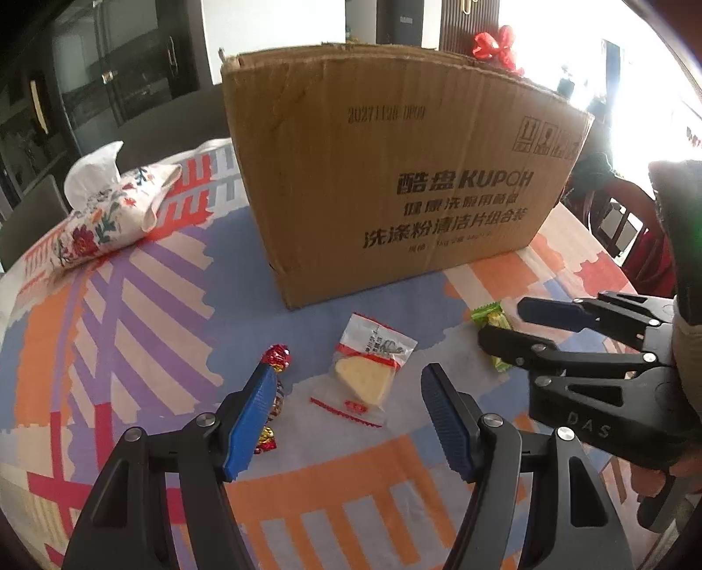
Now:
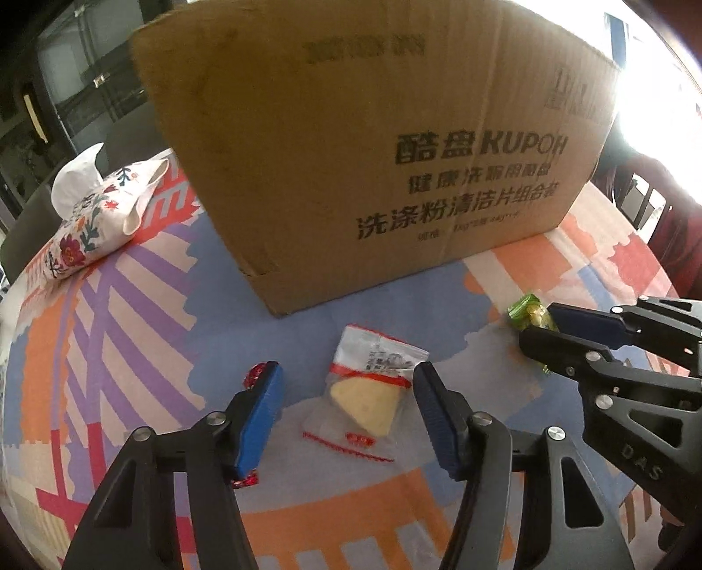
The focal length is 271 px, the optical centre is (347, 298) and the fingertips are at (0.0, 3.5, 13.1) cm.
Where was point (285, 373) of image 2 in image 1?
[295, 355]
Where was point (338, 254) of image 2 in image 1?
[347, 259]
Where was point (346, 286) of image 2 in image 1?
[350, 287]
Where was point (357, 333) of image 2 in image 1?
[360, 321]
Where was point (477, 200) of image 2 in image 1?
[456, 222]
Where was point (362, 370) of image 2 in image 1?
[363, 352]
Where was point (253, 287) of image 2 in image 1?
[277, 282]
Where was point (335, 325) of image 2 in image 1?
[338, 318]
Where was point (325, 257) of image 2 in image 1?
[338, 260]
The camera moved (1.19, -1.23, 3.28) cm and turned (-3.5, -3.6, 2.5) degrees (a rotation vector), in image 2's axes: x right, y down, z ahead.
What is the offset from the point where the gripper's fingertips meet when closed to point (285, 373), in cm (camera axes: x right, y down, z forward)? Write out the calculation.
In image 1: (295, 355)
Lens distortion: small
Corrected for the turn = (295, 355) rotated by (3.5, 3.6, -2.5) degrees = (315, 339)
Disparity in y = 339 - 373 = -34 px
Pixels from centre = 339 - 298 = 41 px
Depth = (focal length * move down - pixels from centre * move ahead) / disparity = (271 * (-1.23) - 41 * 3.28) / (-34) = (-333.33 - 134.48) / (-34) = -467.81 / (-34) = 13.8 cm
Right of the camera ~ -3.3 cm
Down from the camera ~ 4.0 cm
Offset = (right, down, depth) - fingertips = (-3.3, 4.0, 13.8) - (0.0, 3.5, 13.1) = (-3.3, 0.5, 0.7) cm
Between the fingers? maybe
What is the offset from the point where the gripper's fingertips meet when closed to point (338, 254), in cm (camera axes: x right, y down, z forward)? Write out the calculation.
In image 1: (347, 259)
Lens distortion: small
Corrected for the turn = (347, 259) rotated by (3.5, 3.6, -2.5) degrees = (362, 242)
Disparity in x = 362 - 338 = 24 px
Pixels from centre = 362 - 347 = 15 px
Depth = (focal length * move right - pixels from centre * move ahead) / disparity = (271 * 1.19 - 15 * 3.28) / 24 = (322.49 - 49.2) / 24 = 273.29 / 24 = 11.4 cm
Right of the camera = (x - centre x) * depth / focal length = (338 - 347) * 11.4 / 271 = -0.4 cm
Down from the camera = (y - centre y) * depth / focal length = (254 - 298) * 11.4 / 271 = -1.9 cm
Offset = (right, down, depth) - fingertips = (-0.4, -1.9, 11.4) - (0.0, 3.5, 13.1) = (-0.4, -5.4, -1.7) cm
Between the fingers? no
